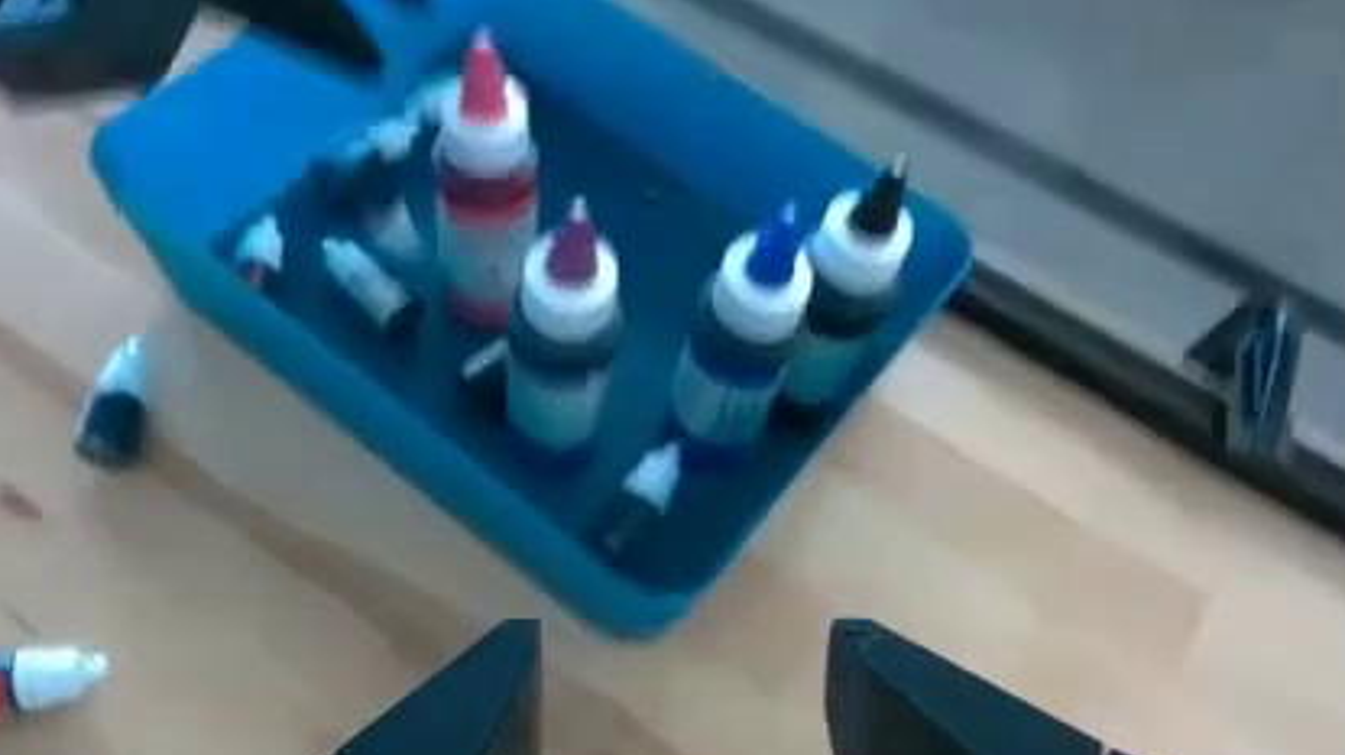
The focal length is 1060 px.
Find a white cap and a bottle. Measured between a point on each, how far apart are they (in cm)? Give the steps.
White cap: at (53, 669), depth: about 31.8 cm
Bottle: at (487, 163), depth: about 32.8 cm
Difference across the image: about 20.3 cm
Depth difference = 32.8 - 31.8 = 1.0 cm
Distance = sqrt(difference across the image^2 + depth difference^2) = sqrt(20.3^2 + 1.0^2) = 20.3 cm
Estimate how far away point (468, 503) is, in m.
0.344
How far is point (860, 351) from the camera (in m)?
0.354
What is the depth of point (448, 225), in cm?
35.7
